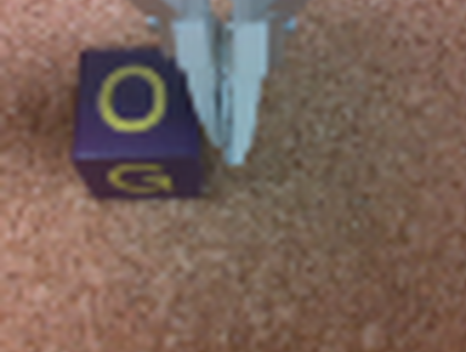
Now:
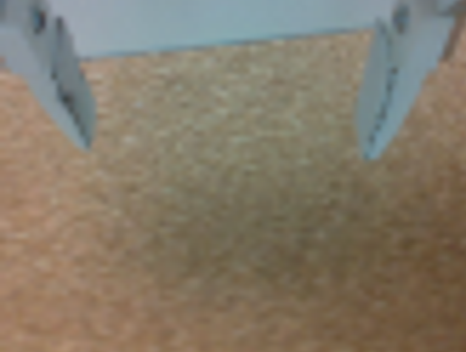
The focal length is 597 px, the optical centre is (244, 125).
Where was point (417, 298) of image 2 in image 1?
out of view
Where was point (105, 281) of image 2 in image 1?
[451, 35]
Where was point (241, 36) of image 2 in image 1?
out of view
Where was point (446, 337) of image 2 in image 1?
out of view
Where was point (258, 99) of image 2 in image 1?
out of view
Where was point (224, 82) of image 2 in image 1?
out of view
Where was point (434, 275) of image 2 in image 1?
out of view
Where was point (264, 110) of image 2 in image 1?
out of view
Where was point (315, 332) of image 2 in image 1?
out of view
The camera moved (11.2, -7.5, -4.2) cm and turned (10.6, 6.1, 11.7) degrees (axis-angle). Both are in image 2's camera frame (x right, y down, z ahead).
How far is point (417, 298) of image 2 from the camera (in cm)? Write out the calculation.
In image 1: out of view, so can't triangulate
Estimated depth ≈ 27.3 cm
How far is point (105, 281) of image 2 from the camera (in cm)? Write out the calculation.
In image 1: (451, 35)
Lens distortion: small
With the camera's turn undone = (451, 35) rotated by (-10.6, -6.1, -11.7) degrees = (369, 115)
Parallax in x = 369 − 105 = 264 px
Pixels from centre = 369 − 244 = 125 px
Depth = (focal length × move right − pixels from centre × move ahead) / parallax = (597 × 11.2 − 125 × (-4.2)) / 264 = (6686.4 − (-525)) / 264 = 7211.4 / 264 = 27.3 cm
